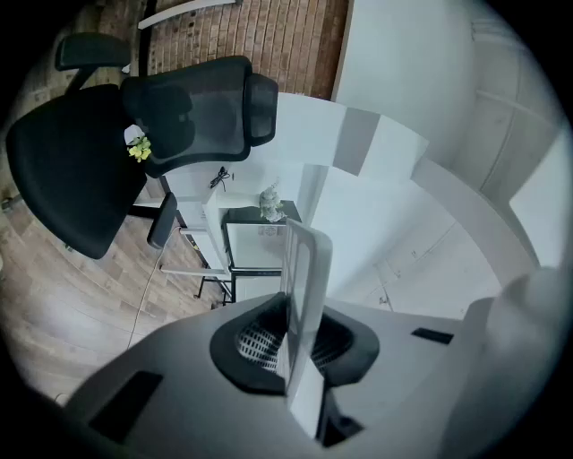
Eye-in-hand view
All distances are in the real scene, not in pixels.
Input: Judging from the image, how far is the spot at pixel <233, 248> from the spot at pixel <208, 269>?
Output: 17.9 inches
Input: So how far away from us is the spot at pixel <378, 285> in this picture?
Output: 81.7 inches
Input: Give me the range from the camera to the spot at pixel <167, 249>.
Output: 44.4 inches
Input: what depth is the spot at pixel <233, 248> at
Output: 34.9 inches
